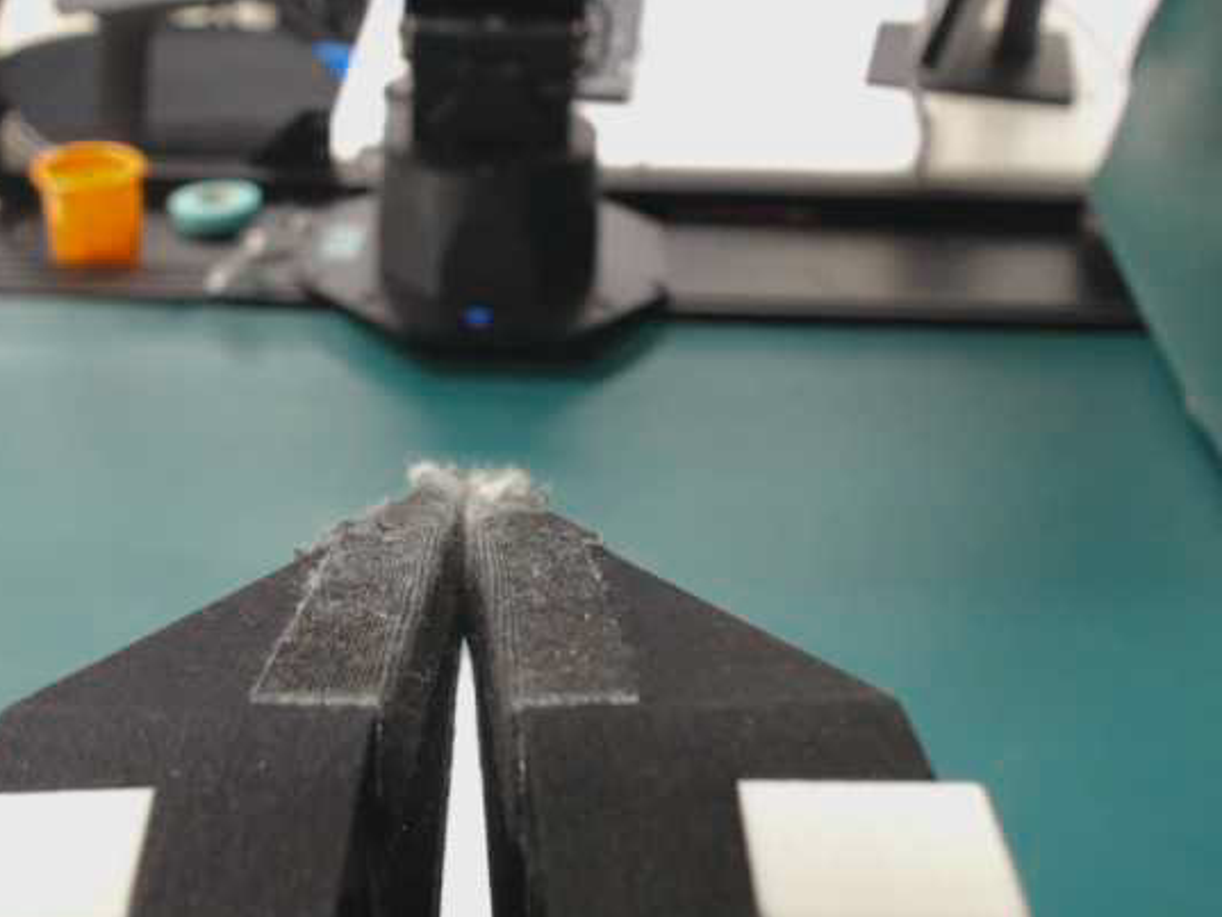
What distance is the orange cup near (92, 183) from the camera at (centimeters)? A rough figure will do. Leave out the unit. 89
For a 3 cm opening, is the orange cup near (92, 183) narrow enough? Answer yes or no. no
